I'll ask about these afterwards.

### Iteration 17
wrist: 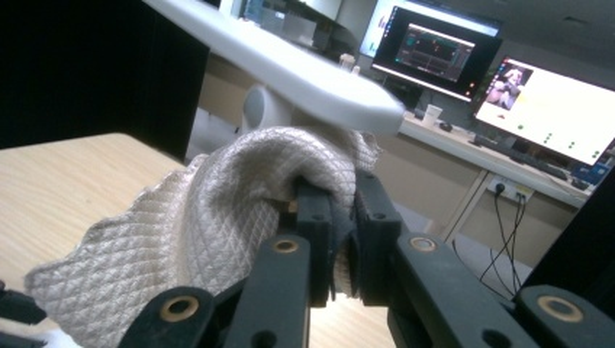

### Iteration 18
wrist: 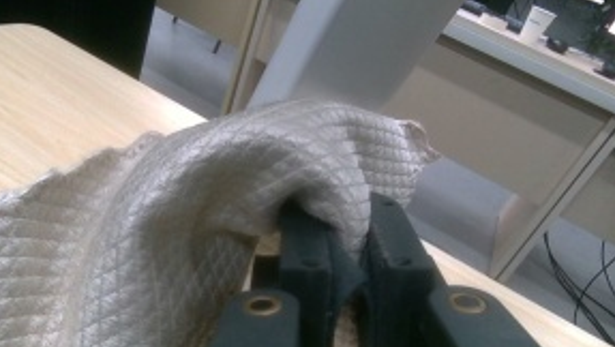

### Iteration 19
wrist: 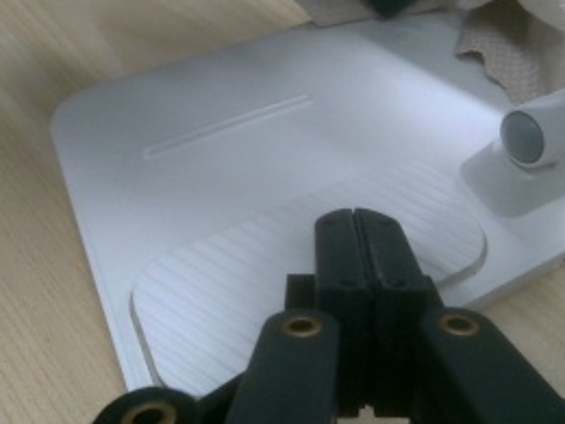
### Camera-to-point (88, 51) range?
195 mm

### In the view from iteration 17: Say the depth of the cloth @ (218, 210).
97 mm

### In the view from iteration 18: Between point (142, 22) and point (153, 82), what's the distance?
756 mm

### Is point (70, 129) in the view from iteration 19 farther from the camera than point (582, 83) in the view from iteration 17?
No

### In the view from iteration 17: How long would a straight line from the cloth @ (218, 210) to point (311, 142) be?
35 mm

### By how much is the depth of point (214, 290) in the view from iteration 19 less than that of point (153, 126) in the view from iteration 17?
1255 mm

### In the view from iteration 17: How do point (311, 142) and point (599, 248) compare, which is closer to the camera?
Point (311, 142)

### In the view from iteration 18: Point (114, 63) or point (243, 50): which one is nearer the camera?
Point (114, 63)

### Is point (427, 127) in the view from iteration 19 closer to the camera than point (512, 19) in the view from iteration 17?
Yes

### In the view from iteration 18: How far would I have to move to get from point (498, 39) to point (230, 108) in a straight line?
1031 mm

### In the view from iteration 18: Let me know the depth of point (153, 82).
2137 mm

